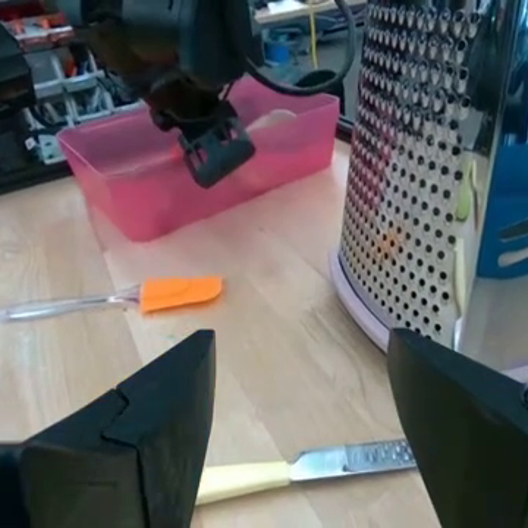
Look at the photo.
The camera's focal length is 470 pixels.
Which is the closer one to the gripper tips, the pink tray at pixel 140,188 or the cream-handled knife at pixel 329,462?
the cream-handled knife
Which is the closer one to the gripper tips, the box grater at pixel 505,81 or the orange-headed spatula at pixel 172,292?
the box grater
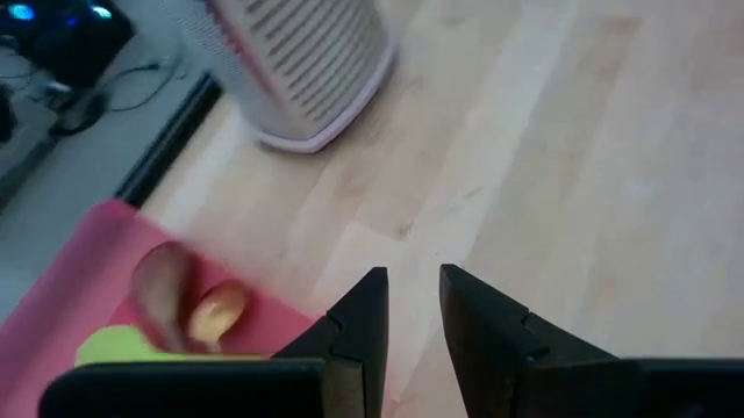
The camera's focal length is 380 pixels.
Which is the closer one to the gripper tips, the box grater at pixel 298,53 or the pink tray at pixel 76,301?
the box grater
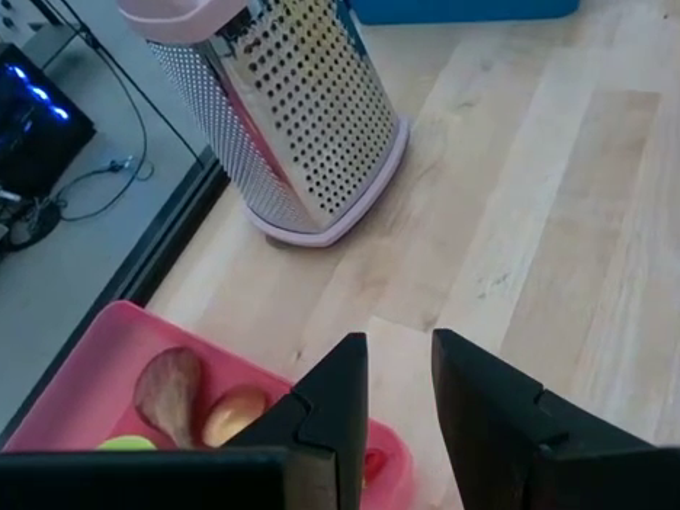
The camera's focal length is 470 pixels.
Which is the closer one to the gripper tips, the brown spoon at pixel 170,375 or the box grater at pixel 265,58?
the box grater
